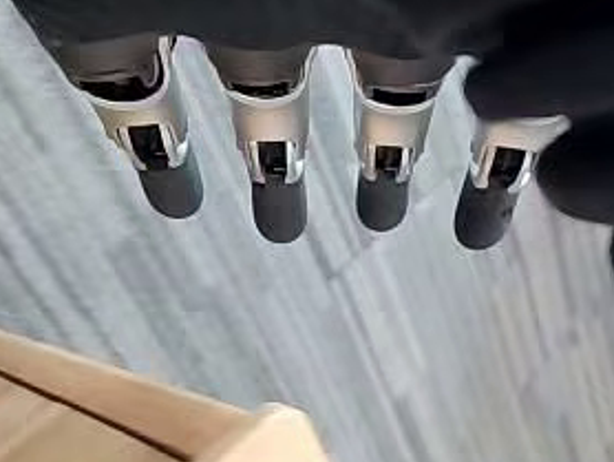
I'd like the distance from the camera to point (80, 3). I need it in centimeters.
10 cm
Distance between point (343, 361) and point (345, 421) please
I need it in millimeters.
86 mm
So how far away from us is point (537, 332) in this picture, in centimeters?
116 cm
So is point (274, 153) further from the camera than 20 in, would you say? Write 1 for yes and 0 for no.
0
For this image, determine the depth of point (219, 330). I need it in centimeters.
78 cm
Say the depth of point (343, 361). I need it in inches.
35 in
